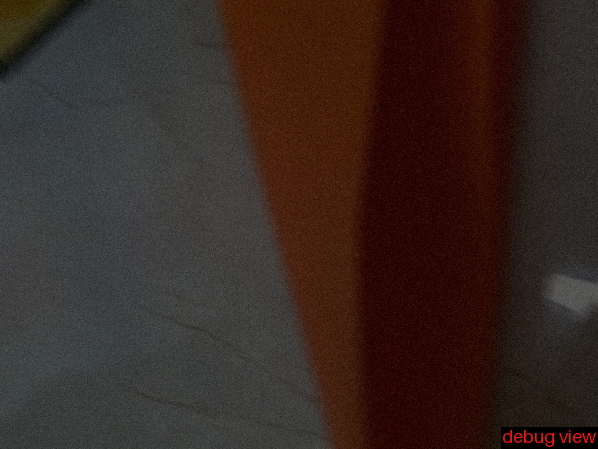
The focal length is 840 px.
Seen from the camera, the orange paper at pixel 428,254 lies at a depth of 8 centimeters.
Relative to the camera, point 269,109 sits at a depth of 9 centimeters.
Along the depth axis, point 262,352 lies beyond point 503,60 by 4 centimeters.
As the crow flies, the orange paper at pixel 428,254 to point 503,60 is 2 centimeters.
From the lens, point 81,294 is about 15 centimeters away.
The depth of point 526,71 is 7 centimeters.
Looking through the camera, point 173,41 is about 11 centimeters away.
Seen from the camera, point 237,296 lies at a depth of 11 centimeters.
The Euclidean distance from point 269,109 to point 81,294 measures 7 centimeters.
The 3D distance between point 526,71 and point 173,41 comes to 5 centimeters.
